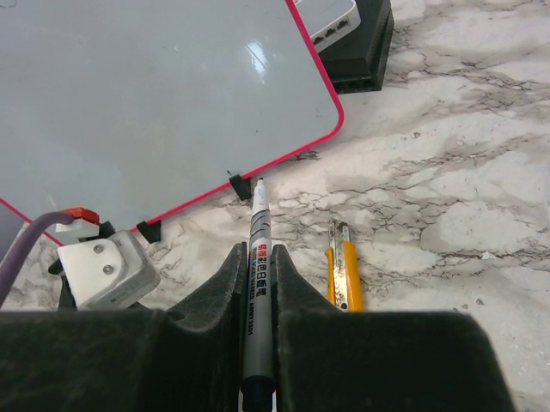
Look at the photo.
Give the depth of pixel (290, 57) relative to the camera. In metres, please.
0.306 m.
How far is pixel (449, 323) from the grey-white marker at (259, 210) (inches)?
5.5 in.
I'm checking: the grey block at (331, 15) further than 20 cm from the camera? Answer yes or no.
Yes.
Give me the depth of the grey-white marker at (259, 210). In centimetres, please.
17.0 cm.
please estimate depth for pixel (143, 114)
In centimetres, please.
34.3 cm.
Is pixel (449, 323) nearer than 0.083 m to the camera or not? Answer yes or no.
Yes.
